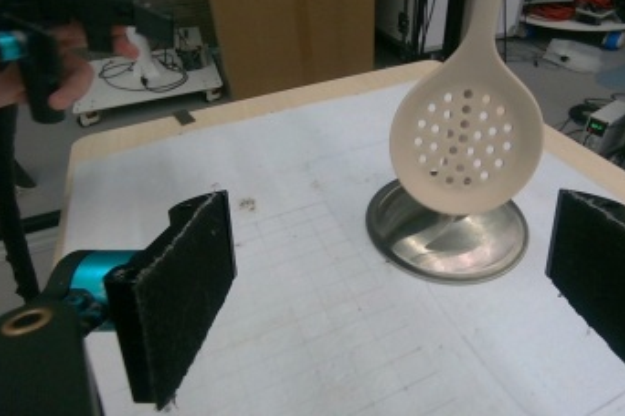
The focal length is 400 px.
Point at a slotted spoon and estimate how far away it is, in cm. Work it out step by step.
Position in the image: (466, 135)
Edges: (431, 73), (541, 138)
Span in pixels = sqrt((541 - 431)^2 + (138 - 73)^2) = 128 px
True span: about 8.8 cm
Distance from the camera = focal length * true span / span in pixels = 400 * 8.8 / 128 = 27.5 cm
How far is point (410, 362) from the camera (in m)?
0.268
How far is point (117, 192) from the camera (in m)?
0.422
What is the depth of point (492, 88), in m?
0.274
